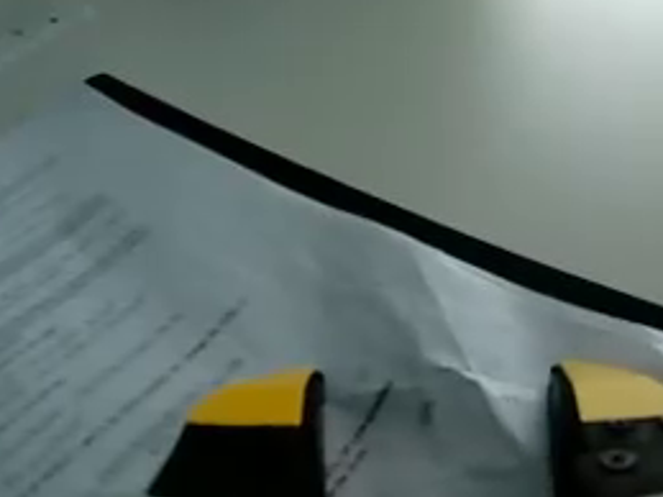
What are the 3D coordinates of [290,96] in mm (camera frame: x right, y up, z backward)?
(-20, 69, -242)

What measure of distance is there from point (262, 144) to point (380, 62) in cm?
7.8

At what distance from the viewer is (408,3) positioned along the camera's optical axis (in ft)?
0.978

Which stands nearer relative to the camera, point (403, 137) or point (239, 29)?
point (403, 137)

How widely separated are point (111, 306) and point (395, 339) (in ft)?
0.288

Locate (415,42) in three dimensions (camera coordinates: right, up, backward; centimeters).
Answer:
(4.2, 10.6, -26.2)

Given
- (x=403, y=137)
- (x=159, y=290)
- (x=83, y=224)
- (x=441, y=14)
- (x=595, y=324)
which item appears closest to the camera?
(x=595, y=324)

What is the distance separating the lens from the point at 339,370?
13.4 centimetres

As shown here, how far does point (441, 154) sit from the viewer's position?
19.9cm

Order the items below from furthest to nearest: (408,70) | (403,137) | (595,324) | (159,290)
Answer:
(408,70) → (403,137) → (159,290) → (595,324)

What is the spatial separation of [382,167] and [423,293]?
0.232 ft

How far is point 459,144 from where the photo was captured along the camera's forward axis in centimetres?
20.2

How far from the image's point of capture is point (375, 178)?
0.642ft

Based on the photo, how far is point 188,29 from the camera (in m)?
0.314

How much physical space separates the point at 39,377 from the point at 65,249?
0.176 feet

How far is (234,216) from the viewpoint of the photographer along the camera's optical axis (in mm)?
181

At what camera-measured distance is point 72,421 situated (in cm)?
13.2

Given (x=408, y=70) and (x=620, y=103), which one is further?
(x=408, y=70)

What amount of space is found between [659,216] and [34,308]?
21.2 cm

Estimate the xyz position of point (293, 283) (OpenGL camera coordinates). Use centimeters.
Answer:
(-1.1, -1.0, -15.6)

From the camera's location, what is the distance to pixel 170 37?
12.20 inches

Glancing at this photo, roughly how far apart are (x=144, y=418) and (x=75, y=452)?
0.023m

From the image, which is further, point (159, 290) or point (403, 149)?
point (403, 149)
